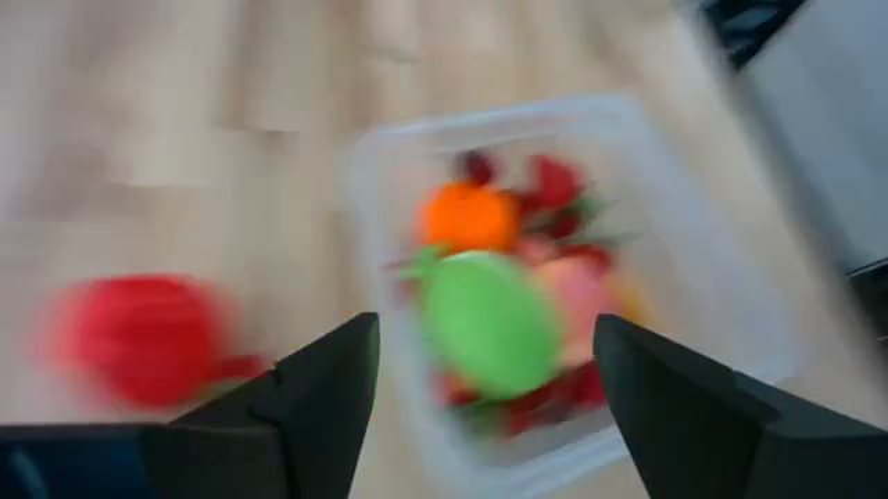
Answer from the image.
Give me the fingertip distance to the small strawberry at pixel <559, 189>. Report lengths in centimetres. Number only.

17.4

